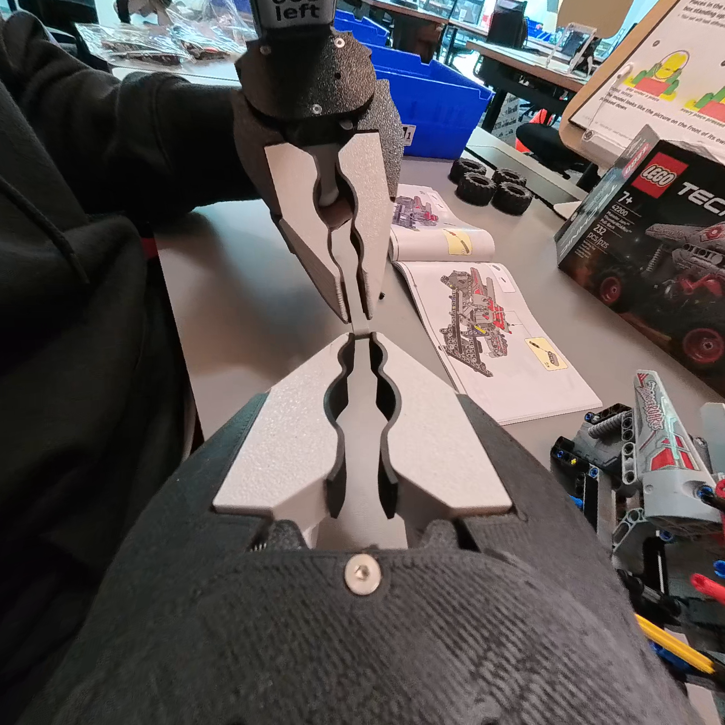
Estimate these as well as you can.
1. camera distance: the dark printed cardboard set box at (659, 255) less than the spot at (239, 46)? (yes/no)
yes
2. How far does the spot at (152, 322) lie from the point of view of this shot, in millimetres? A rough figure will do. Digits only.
222
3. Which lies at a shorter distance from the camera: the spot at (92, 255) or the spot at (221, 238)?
spot at (92, 255)
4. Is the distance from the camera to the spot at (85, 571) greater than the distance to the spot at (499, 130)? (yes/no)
no
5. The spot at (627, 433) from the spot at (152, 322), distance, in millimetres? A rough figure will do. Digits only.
308
